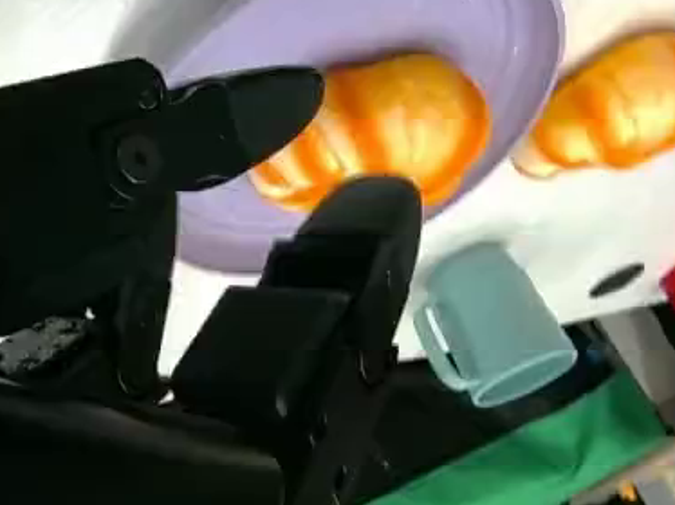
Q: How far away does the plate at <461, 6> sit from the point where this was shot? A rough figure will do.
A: The plate at <461, 6> sits about 292 millimeters away.
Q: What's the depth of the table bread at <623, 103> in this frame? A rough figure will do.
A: Looks like 356 millimeters.
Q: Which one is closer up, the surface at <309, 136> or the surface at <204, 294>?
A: The surface at <309, 136>, I think.
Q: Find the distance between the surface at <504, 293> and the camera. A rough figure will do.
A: The surface at <504, 293> sits about 482 millimeters away.
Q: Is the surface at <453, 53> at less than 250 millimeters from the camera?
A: No
